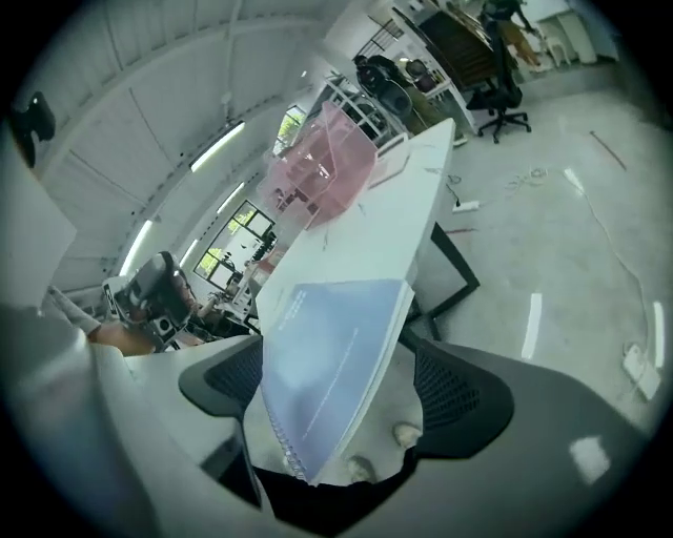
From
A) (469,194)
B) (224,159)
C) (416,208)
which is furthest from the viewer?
(224,159)

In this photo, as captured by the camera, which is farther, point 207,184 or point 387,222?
point 207,184

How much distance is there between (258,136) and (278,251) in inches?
162.43

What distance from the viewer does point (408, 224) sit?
0.196 metres

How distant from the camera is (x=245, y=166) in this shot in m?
3.738

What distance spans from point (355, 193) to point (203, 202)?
4.746m

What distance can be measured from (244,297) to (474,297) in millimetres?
2258

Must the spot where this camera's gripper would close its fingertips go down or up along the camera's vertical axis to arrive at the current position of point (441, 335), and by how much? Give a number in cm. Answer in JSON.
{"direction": "down", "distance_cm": 30.9}

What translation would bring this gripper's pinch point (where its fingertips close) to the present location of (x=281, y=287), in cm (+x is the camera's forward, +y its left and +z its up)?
(35.4, 16.3, -1.8)

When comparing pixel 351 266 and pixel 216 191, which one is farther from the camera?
pixel 216 191

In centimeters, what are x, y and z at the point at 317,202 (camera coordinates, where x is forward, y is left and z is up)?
(46.6, 6.4, 18.7)

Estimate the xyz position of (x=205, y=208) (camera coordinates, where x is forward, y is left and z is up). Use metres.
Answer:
(3.328, 3.444, 1.433)

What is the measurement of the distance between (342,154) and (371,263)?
38.5 cm

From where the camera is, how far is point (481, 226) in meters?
0.844

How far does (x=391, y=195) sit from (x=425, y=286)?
86.4 cm

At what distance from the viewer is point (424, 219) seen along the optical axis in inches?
7.03

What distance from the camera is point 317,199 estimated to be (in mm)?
454

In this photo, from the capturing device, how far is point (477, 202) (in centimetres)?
94.4

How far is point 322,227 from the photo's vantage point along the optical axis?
52.8 centimetres

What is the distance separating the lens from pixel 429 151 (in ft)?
0.850

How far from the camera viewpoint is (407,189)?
0.804ft

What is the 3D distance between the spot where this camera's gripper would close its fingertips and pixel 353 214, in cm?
31.7

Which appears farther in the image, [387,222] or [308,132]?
[308,132]

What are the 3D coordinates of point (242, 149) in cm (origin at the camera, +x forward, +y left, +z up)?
(316.0, 241.1, 287.5)

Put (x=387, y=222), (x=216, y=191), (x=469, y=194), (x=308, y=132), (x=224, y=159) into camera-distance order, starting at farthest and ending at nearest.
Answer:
(x=216, y=191) → (x=224, y=159) → (x=469, y=194) → (x=308, y=132) → (x=387, y=222)

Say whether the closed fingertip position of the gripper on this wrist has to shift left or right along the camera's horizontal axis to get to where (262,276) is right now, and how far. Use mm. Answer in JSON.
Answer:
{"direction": "left", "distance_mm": 968}

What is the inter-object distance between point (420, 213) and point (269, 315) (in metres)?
0.397
